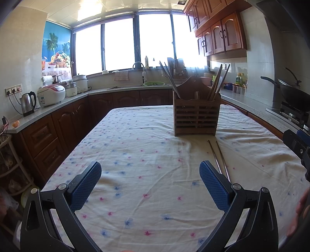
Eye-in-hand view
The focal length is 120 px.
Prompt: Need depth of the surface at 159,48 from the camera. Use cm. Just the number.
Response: 177.2

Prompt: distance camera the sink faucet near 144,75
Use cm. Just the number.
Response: 167.9

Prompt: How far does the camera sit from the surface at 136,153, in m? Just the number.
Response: 0.291

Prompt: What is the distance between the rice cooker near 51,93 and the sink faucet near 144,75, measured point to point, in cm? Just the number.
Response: 129.2

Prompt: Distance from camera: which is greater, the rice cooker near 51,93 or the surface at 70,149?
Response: surface at 70,149

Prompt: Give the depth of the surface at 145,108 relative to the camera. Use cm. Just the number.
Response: 66.9

